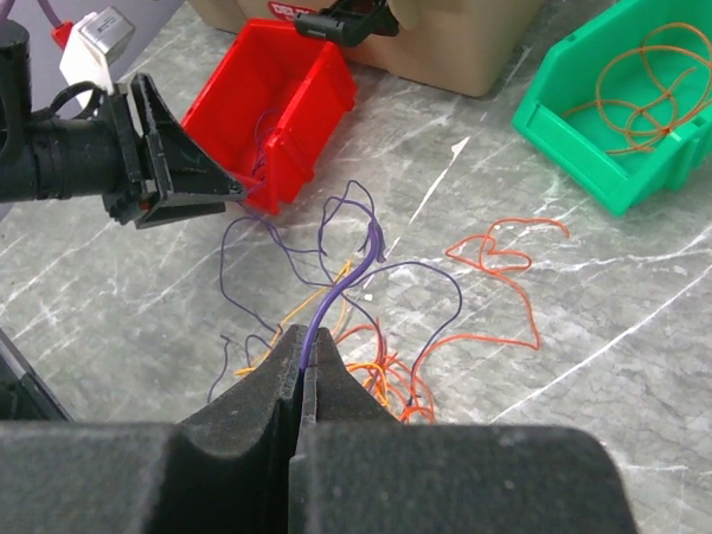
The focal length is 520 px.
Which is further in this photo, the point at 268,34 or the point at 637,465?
the point at 268,34

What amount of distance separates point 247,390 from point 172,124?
34.8 cm

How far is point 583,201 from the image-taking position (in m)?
0.42

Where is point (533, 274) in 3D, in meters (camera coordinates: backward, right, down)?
(-0.408, 0.138, 0.006)

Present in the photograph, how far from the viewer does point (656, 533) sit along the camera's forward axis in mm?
318

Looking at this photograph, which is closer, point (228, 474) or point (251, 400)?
point (228, 474)

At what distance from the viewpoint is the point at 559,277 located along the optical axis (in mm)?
401

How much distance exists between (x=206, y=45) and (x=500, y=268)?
1.630 ft

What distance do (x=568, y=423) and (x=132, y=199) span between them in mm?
349

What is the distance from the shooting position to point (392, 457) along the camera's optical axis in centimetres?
3.2

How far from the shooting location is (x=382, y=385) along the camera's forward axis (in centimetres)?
40.2

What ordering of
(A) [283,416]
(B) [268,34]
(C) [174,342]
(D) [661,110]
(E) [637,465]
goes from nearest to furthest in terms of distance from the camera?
(A) [283,416] < (E) [637,465] < (D) [661,110] < (C) [174,342] < (B) [268,34]

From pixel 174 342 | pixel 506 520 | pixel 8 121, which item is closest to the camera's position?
pixel 506 520

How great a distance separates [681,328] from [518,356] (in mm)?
109

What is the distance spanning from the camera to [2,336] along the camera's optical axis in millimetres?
566

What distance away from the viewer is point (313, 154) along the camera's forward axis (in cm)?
51.2

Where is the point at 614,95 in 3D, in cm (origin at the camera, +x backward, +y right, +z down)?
(-44.2, 21.6, -14.4)

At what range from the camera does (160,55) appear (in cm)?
69.6

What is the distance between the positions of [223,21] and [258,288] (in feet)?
1.21

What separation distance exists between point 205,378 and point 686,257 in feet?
1.30

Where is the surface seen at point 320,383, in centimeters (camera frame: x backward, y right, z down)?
(-9.7, -0.7, 2.2)

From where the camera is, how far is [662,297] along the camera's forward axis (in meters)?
0.37
